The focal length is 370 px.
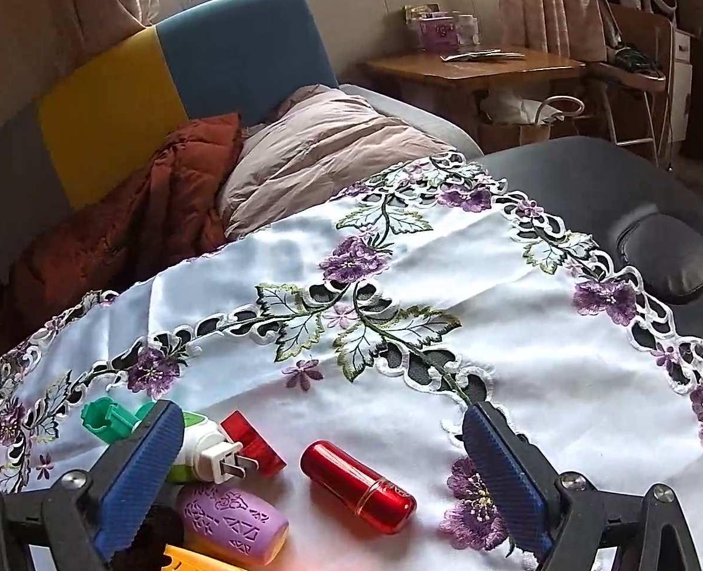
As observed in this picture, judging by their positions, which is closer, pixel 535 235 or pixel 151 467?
pixel 151 467

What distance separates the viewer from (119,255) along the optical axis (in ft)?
1.792

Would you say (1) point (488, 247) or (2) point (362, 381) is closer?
(2) point (362, 381)

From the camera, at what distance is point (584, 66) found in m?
0.761

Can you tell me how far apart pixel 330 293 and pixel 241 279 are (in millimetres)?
100

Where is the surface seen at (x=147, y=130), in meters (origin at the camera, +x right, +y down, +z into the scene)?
(-0.477, -0.378, 0.711)

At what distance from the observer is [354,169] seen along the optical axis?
1.621 ft

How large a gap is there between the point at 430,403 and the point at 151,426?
0.178 metres

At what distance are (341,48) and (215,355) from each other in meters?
1.124

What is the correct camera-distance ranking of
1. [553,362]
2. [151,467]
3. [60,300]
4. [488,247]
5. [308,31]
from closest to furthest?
[151,467]
[553,362]
[488,247]
[60,300]
[308,31]

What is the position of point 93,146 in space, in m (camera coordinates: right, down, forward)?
(-0.621, -0.353, 0.678)

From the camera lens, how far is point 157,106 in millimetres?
698

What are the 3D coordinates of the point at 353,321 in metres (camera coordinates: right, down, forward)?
(0.002, 0.028, 0.288)

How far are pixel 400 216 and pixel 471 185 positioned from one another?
10.2cm

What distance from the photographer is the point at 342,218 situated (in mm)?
386

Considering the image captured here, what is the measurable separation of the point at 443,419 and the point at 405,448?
0.030m

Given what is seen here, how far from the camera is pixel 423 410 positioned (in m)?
0.221

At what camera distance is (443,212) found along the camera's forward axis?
0.371 metres

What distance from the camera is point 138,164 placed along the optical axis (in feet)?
2.414

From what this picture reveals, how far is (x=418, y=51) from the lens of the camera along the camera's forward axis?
1046 mm

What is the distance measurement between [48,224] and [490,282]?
101.6 cm

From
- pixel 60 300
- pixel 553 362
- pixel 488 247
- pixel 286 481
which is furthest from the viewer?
pixel 60 300

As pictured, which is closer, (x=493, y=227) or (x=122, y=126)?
(x=493, y=227)
